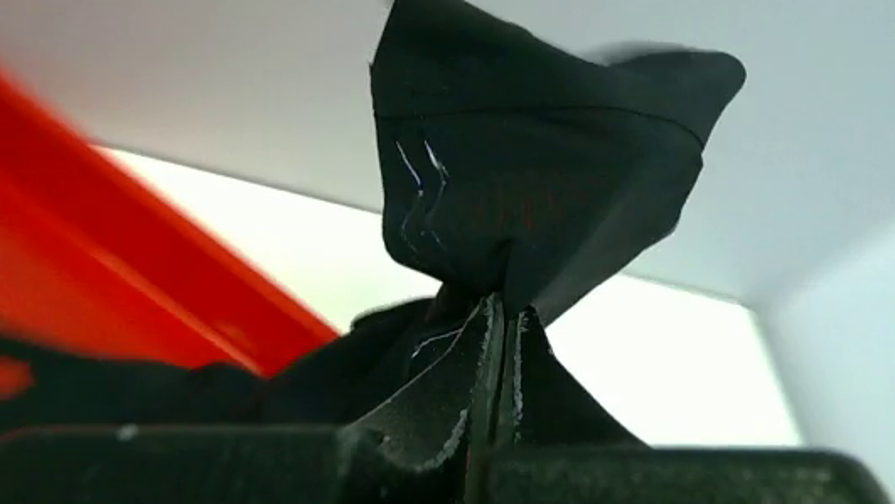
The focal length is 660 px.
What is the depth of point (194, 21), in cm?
45.3
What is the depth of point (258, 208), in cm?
58.1
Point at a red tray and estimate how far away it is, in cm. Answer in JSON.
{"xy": [107, 272], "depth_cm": 47.1}
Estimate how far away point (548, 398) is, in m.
0.09
